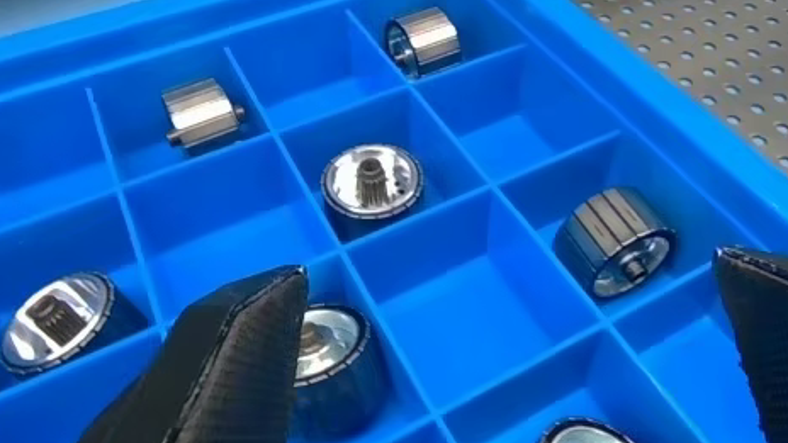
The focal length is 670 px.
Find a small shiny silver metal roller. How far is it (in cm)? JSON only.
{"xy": [613, 241], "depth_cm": 19.8}
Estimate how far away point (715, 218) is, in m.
0.195
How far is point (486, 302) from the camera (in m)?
0.219
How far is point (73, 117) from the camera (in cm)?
23.5
